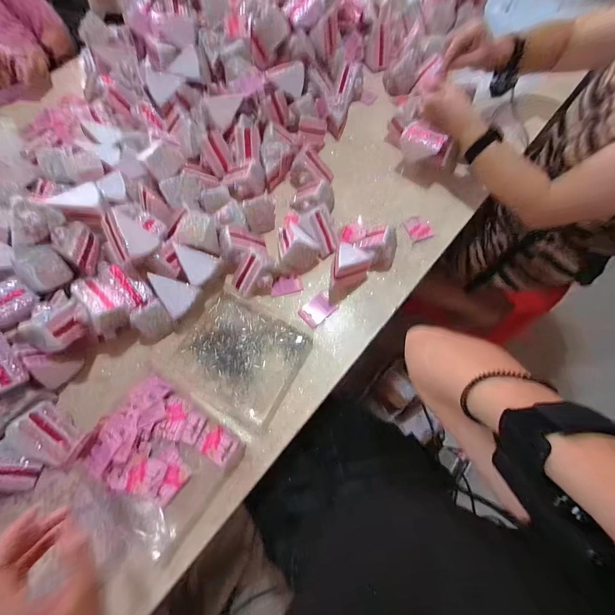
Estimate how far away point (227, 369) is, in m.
0.484
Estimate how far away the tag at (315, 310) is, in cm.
52.4
